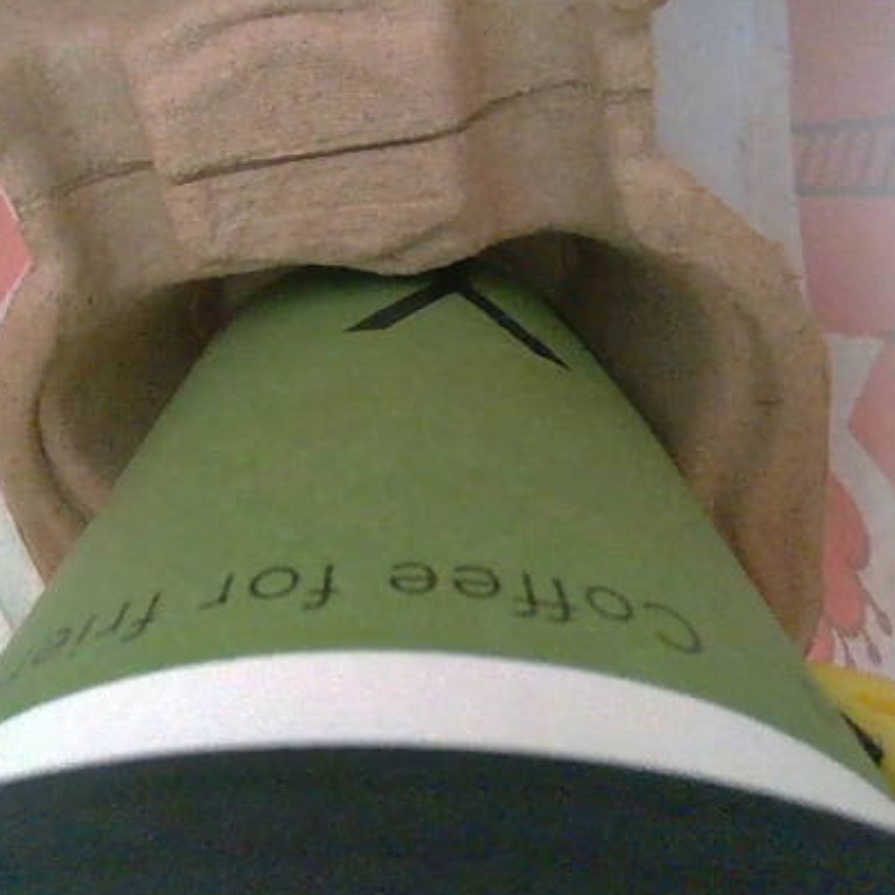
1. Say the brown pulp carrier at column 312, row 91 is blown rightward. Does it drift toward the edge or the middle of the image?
the middle
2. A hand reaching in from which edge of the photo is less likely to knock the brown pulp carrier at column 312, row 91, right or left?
right
